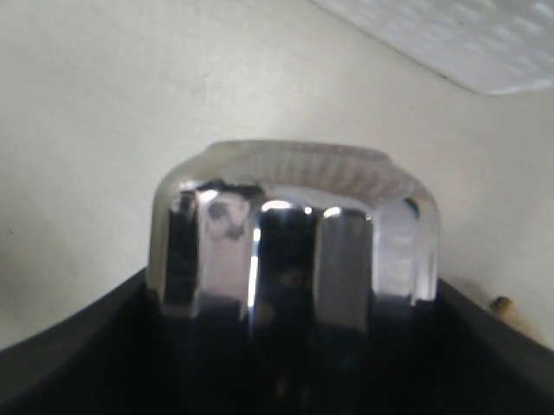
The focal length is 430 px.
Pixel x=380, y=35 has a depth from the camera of 5.4 inches.
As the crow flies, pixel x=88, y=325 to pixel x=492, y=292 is 4.8 inches.
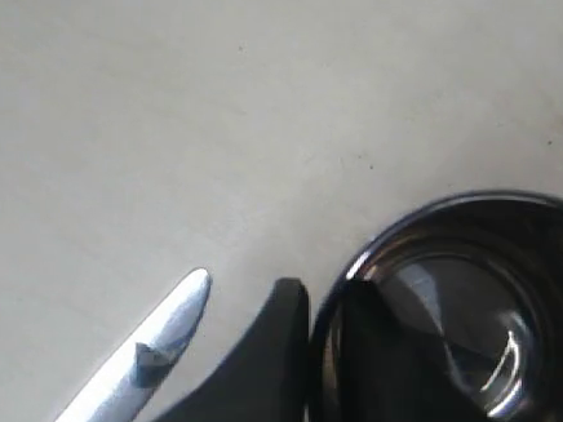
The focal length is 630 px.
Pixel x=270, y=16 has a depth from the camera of 7.8 inches.
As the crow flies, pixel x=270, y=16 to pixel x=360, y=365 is 5.5 inches.
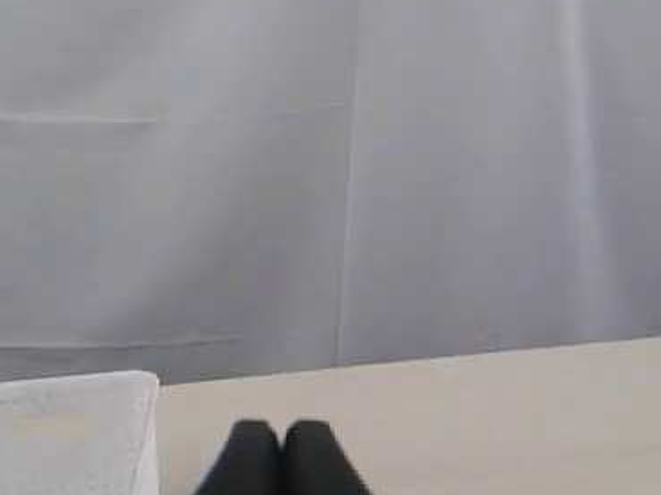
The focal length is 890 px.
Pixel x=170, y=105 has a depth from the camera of 37.7 inches.
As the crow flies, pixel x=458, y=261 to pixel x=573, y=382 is 15.2 inches.
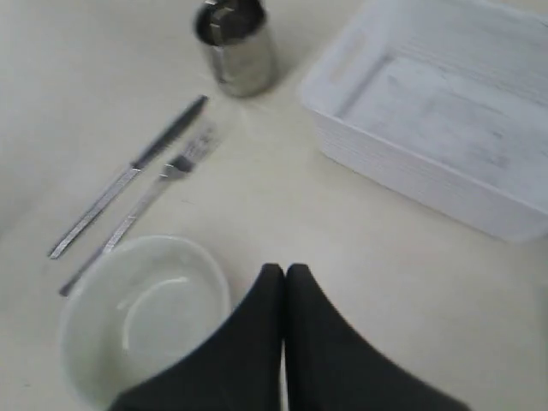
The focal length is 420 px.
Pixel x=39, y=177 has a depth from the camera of 17.5 inches.
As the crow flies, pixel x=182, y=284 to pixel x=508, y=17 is 13.2 inches.
